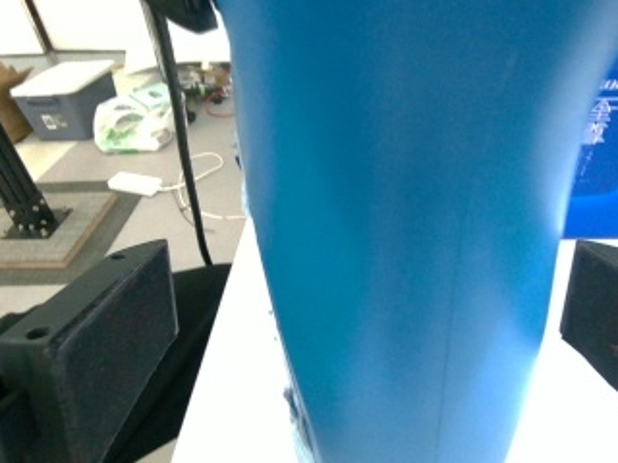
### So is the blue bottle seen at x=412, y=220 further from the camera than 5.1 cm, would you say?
Yep

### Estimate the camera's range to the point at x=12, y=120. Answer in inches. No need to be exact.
Around 93 in

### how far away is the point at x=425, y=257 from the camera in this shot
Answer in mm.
Around 68 mm

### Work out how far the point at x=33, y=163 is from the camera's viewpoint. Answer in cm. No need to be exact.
Around 211 cm

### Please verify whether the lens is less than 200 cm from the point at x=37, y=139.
Nope

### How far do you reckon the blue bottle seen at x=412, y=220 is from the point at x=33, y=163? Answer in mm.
Around 2477 mm

